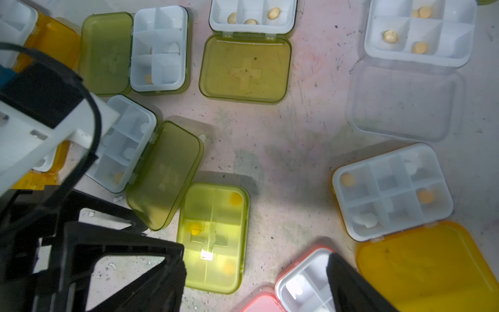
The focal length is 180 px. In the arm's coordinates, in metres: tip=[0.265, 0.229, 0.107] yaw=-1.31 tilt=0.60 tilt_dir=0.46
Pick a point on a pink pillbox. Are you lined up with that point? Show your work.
Pink pillbox: pixel (302, 286)
Going straight down, the gripper lands at: (263, 222)
Gap right in the image ≈ 0.037 m
Gap up in the image ≈ -0.051 m
Image right, in the arm's axes = (cos(yaw), sin(yaw)) = (cos(-1.31), sin(-1.31)) = (0.258, -0.966)
Image up, in the arm's axes = (-sin(yaw), cos(yaw)) = (0.966, 0.258)
Move = gap right × image right + gap up × image up = 0.037 × (0.258, -0.966) + (-0.051) × (0.966, 0.258) = (-0.040, -0.049) m
New position = tip + move = (0.265, 0.229) + (-0.040, -0.049) = (0.225, 0.180) m
Length of the move = √((-0.040)² + (-0.049)²) = 0.063 m
Lined up (within 0.02 m)? 0.063 ≥ 0.02, so no
